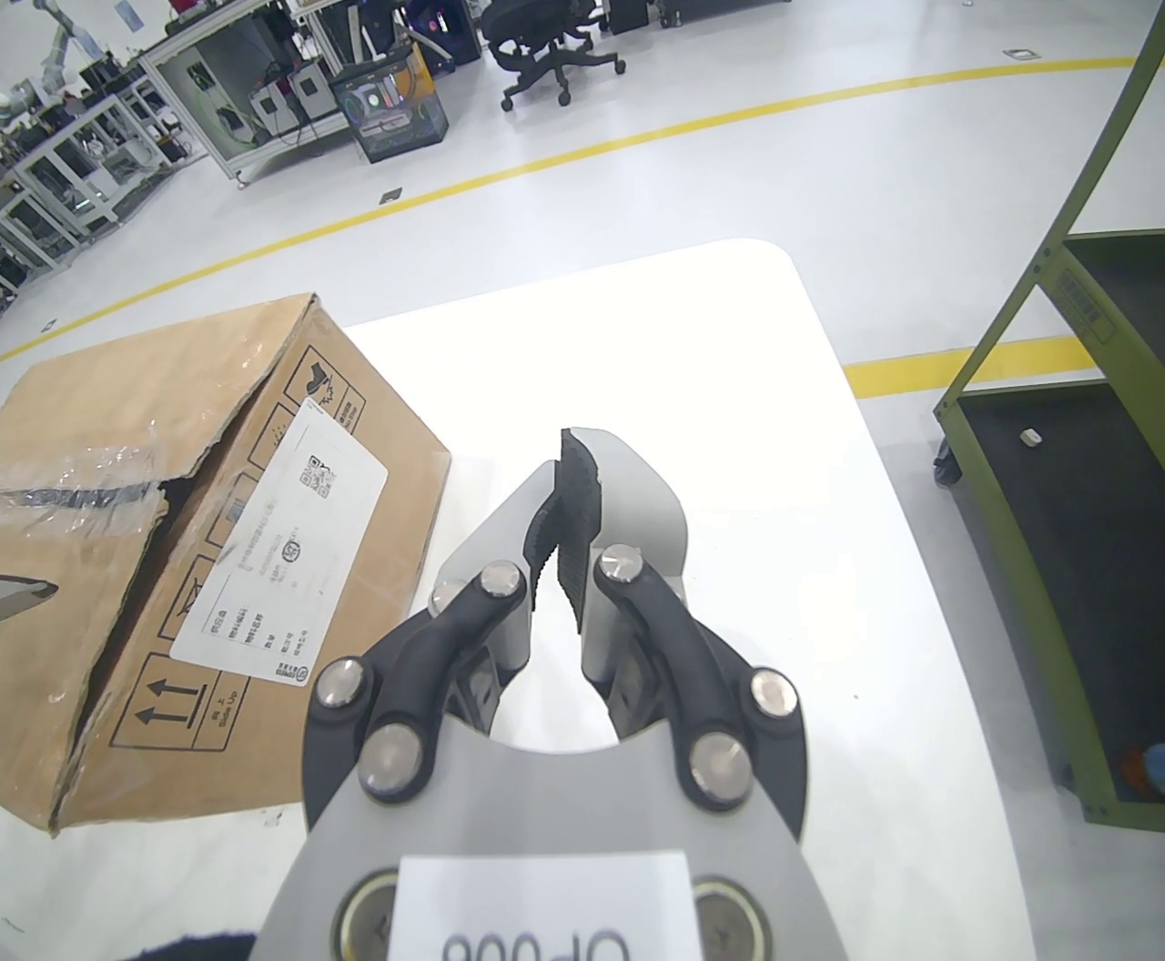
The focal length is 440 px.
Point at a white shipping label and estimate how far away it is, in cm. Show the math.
Pixel: (280, 563)
Opposite edges: (234, 672), (352, 436)
Size in the image = sqrt((352 - 234)^2 + (672 - 436)^2) = 264 px
True size: about 13.1 cm
Depth = focal length * true size / size in the image = 440 * 13.1 / 264 = 21.8 cm
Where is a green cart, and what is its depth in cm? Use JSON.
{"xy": [1012, 582], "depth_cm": 60.2}
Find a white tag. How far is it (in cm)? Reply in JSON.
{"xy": [537, 910], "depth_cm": 4.6}
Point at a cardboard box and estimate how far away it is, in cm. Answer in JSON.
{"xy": [111, 473], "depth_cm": 19.4}
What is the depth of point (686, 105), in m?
1.868
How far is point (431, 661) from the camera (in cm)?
7.2
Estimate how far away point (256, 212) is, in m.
2.532
